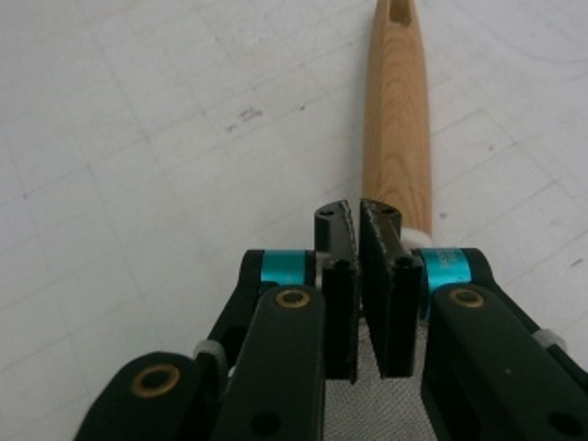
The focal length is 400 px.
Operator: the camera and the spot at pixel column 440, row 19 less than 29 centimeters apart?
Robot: yes
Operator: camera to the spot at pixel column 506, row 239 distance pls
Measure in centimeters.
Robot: 13 centimeters
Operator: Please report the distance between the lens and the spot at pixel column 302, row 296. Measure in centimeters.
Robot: 7 centimeters
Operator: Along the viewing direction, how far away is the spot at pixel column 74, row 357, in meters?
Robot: 0.12 meters
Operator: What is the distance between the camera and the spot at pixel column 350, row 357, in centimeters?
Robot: 8 centimeters
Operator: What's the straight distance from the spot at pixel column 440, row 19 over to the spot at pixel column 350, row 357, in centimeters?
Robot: 16 centimeters
